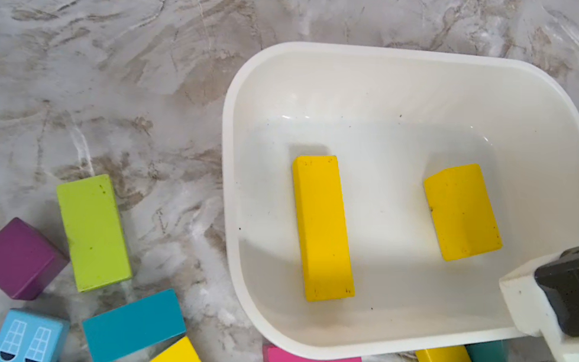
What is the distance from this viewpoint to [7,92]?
0.24 metres

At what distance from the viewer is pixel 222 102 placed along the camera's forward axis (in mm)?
277

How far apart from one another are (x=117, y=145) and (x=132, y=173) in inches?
0.77

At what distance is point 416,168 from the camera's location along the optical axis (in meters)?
0.30

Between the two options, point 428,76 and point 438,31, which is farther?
point 438,31

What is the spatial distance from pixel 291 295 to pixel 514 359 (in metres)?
0.17

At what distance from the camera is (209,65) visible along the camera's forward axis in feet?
0.92

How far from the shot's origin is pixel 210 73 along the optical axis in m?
0.28

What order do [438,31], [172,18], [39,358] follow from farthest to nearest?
[438,31]
[172,18]
[39,358]

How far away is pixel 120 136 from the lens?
0.25 m

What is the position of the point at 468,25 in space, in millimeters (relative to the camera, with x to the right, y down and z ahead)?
(151, -123, 359)

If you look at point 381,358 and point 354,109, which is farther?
point 354,109

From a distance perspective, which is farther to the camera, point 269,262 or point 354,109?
point 354,109

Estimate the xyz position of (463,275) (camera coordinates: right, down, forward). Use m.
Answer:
(0.124, 0.065, 0.291)

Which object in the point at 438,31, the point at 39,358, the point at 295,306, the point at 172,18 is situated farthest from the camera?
the point at 438,31

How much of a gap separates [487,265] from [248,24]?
0.24 metres

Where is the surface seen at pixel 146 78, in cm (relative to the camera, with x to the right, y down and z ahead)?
(-9.7, -6.3, 26.6)

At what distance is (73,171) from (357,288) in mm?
194

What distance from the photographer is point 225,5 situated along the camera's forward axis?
29.6 centimetres

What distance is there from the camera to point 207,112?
272 mm

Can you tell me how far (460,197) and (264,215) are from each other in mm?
133

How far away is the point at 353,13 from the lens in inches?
12.84

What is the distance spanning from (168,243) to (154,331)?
5.3 cm
